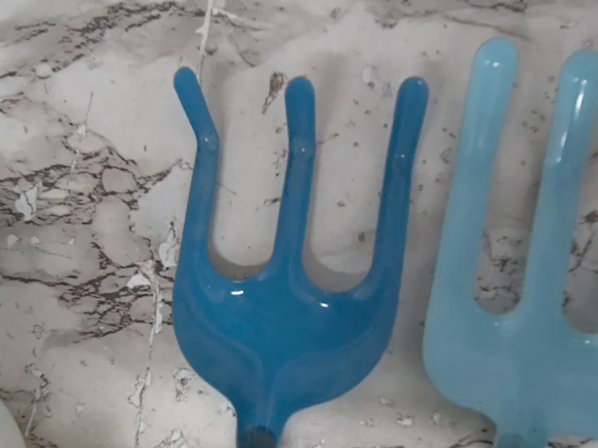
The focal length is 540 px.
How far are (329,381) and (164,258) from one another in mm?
67

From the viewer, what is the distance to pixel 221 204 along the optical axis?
182 millimetres

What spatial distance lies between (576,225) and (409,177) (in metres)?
0.05

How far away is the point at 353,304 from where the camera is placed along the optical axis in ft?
0.54

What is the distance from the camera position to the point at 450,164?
7.15 inches

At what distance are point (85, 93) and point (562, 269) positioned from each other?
16.3cm

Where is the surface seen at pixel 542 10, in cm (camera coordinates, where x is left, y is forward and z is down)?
(-7.6, 19.0, -6.1)

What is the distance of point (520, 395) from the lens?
0.16m

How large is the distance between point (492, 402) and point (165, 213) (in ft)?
0.38

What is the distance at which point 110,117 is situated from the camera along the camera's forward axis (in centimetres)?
19.0

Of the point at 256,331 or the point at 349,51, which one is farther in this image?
the point at 349,51

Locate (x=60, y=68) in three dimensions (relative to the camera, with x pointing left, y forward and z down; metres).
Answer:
(0.084, 0.194, -0.050)

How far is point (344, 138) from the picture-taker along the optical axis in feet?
0.60

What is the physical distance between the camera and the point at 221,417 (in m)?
0.17

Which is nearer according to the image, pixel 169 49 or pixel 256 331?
pixel 256 331

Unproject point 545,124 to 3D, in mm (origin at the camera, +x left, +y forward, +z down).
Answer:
(-76, 183, -27)

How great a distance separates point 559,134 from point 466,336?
0.06 meters

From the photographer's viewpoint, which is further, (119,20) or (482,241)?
(119,20)

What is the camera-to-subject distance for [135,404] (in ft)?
0.56

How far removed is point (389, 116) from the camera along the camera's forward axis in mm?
185
